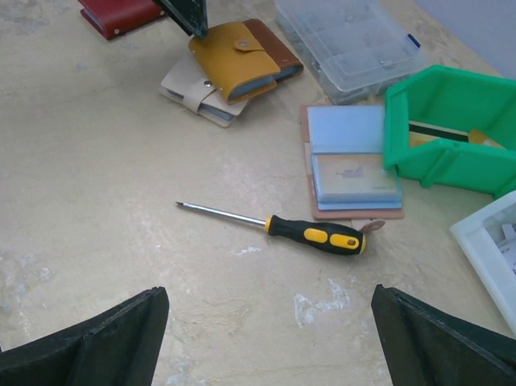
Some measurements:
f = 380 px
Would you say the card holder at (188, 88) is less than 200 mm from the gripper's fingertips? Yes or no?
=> no
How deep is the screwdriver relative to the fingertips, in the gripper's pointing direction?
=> about 156 mm
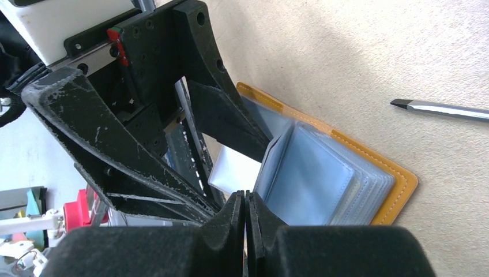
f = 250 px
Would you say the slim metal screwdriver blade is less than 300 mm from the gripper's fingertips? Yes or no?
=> yes
